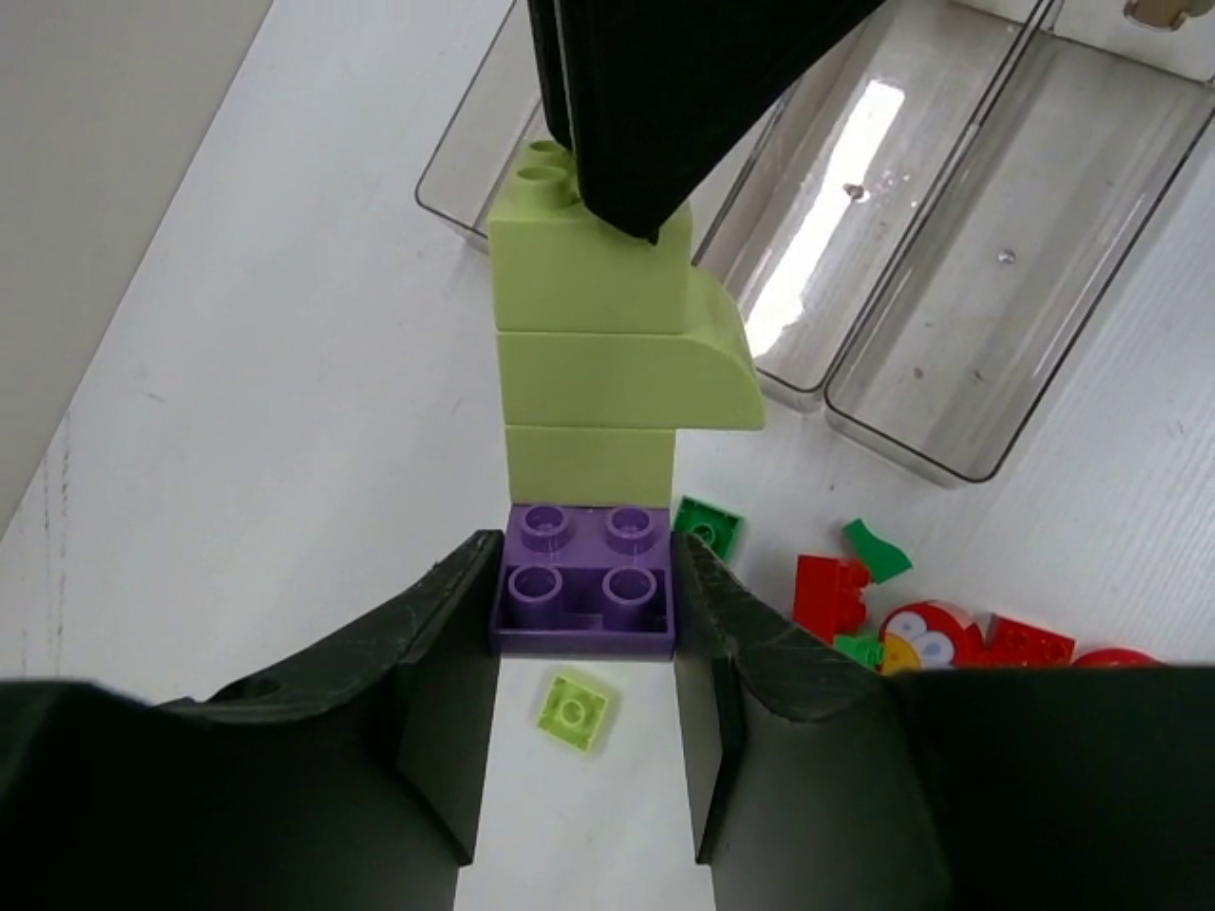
### How long is the green brick near (583, 465) in actual size, in mm? Number only.
32

### How much distance separates the camera from the green brick near (583, 465), in mm? Number only.
142

### Give an estimate of the distance between the lime-green studded brick near (690, 378) and the green brick near (583, 465). Report lengths in mm. Number only.
27

